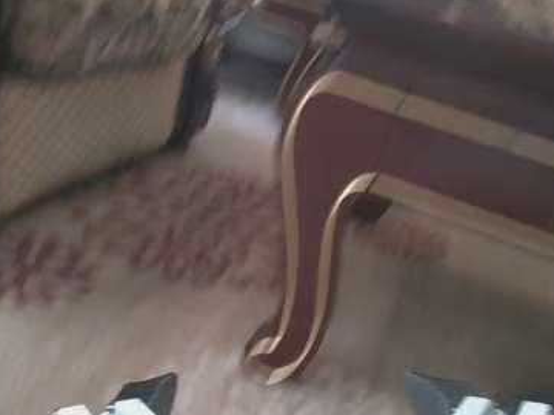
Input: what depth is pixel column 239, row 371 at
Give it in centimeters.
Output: 81.0 centimeters
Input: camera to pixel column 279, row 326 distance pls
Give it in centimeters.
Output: 78.1 centimeters
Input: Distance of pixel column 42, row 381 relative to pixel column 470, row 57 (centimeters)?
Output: 58.7 centimeters
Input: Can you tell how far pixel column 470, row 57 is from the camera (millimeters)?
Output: 604 millimeters
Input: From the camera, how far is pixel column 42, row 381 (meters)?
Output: 0.691 meters
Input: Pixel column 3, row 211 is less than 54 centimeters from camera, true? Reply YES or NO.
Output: NO
